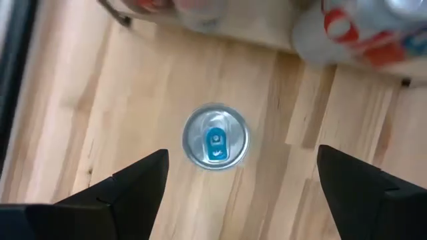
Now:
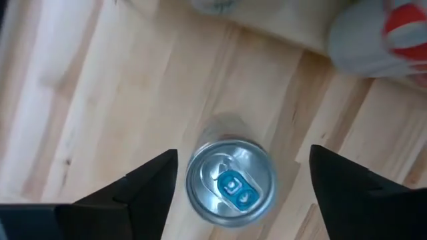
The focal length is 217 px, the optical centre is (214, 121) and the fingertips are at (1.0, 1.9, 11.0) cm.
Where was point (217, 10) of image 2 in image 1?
[205, 27]
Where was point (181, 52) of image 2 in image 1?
[179, 65]
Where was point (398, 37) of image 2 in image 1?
[336, 30]
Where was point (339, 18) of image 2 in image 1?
[297, 24]
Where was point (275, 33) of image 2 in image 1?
[253, 40]
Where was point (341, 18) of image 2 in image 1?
[299, 24]
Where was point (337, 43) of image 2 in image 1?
[299, 41]
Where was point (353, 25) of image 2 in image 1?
[308, 27]
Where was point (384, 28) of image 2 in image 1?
[324, 25]
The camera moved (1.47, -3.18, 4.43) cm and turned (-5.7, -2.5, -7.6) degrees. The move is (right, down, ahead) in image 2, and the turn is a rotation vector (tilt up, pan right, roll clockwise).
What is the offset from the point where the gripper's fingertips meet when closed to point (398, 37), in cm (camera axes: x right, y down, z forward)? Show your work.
Same point in image 1: (336, 30)
Lens distortion: small
Corrected for the turn = (336, 30) rotated by (5.7, 2.5, 7.6) degrees = (368, 20)
Shift in x = 368 - 398 = -30 px
Pixels from centre = 368 - 214 = 154 px
Depth = (focal length × move right - pixels from centre × move ahead) / shift = (217 × 1.47 - 154 × 4.43) / (-30) = (318.99 - 682.22) / (-30) = -363.23 / (-30) = 12.1 cm
Right of the camera ≈ 10.4 cm
Down from the camera ≈ -4.8 cm
From the fingertips = (right, down, depth) - fingertips = (10.4, -4.8, 12.1) - (1.0, 1.9, 11.0) = (9.4, -6.7, 1.1) cm
Would the fingertips close on that exact spot? no
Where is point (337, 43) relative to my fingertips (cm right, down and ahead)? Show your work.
Same point in image 1: (299, 41)
Lens distortion: small
Corrected for the turn = (299, 41) rotated by (5.7, 2.5, 7.6) degrees = (326, 27)
Shift in y = 27 - 43 = -16 px
Pixels from centre = 27 - 121 = -94 px
Depth = (focal length × move down - pixels from centre × move ahead) / shift = (217 × (-3.18) - (-94) × 4.43) / (-16) = (-690.06 - (-416.42)) / (-16) = -273.64 / (-16) = 17.1 cm
Right of the camera ≈ 9.8 cm
Down from the camera ≈ -6.3 cm
From the fingertips = (right, down, depth) - fingertips = (9.8, -6.3, 17.1) - (1.0, 1.9, 11.0) = (8.8, -8.2, 6.1) cm
Would the fingertips close on that exact spot? no
